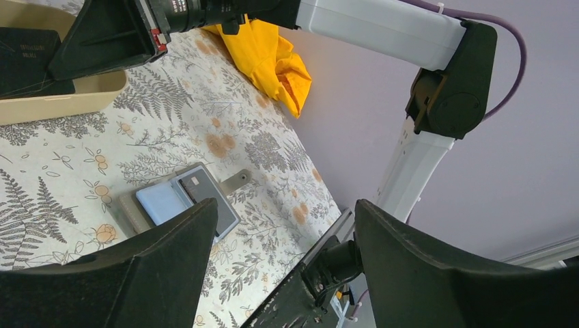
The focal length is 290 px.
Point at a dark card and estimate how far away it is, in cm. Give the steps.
Location: (29, 46)
Edge pixels: (37, 29), (37, 96)
Size in pixels = 96 - 29 = 67 px
Real size ~ 5.9 cm
Distance = focal length * real size / size in pixels = 290 * 5.9 / 67 = 25.5 cm
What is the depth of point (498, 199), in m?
0.717
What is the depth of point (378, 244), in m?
0.111
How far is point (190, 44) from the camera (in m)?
0.582
